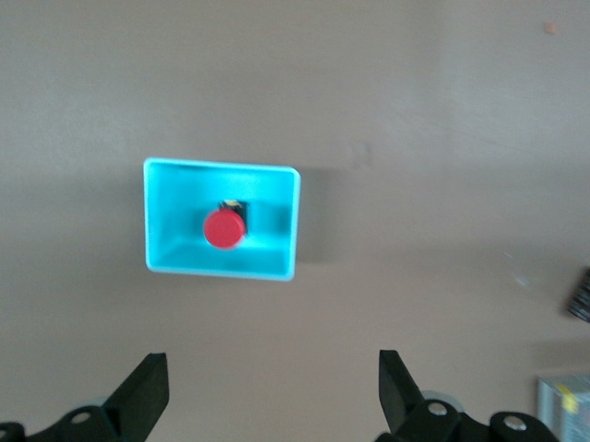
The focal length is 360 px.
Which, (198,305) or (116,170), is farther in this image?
(198,305)

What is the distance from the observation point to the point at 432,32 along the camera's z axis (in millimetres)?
366

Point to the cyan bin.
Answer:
(161,212)

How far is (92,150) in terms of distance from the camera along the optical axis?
0.39 metres

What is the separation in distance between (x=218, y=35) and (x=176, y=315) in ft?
1.05

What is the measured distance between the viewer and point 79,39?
1.215 ft

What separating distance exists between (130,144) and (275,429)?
397 mm

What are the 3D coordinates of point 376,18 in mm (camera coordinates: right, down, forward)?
(81, -212, 364)

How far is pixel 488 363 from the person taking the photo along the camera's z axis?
44.4cm

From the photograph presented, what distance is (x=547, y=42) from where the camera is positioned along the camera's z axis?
1.206 ft

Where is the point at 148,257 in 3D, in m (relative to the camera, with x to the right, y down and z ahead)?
(-0.145, 0.032, 0.347)

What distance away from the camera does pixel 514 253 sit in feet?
1.36

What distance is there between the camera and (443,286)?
42.4 cm

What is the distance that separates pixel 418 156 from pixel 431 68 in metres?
0.09

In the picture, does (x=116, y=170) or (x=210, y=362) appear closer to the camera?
(x=116, y=170)

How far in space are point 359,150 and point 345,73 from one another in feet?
0.27

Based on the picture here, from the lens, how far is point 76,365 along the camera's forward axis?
1.472ft

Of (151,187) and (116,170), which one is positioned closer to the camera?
(151,187)
